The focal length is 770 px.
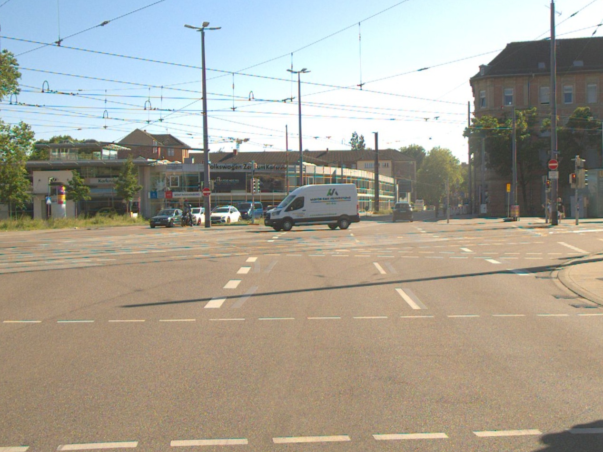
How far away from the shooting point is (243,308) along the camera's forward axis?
39.8 feet

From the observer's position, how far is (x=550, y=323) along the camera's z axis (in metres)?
10.5

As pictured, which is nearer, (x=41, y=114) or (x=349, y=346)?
(x=349, y=346)

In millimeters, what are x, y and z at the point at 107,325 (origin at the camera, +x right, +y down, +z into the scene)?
(-2601, 1269, 10425)

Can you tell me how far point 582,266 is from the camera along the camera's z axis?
19.1 meters

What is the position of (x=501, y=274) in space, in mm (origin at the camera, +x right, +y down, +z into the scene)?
(4591, 1074, 17584)

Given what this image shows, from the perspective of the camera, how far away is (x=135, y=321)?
10.7 meters

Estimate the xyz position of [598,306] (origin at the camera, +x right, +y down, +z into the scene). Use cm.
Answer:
(483, 125, 1241)

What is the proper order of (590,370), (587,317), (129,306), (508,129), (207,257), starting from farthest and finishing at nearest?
(508,129) > (207,257) > (129,306) > (587,317) > (590,370)

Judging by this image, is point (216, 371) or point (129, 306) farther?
point (129, 306)

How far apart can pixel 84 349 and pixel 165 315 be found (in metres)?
2.87

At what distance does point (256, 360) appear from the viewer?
7.89 metres

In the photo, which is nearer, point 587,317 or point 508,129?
point 587,317

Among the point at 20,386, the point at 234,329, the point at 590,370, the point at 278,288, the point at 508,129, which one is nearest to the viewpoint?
the point at 20,386

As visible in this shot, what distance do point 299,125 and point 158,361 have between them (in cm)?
6944

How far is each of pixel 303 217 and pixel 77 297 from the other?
111 feet

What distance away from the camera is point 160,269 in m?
18.8

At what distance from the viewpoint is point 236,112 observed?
3364 centimetres

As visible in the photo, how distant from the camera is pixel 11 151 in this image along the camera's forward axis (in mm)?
76055

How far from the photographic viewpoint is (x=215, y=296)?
1371 cm

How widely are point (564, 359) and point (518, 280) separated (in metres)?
8.82

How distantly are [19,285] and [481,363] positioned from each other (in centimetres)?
1070

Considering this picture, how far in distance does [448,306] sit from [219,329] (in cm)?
411
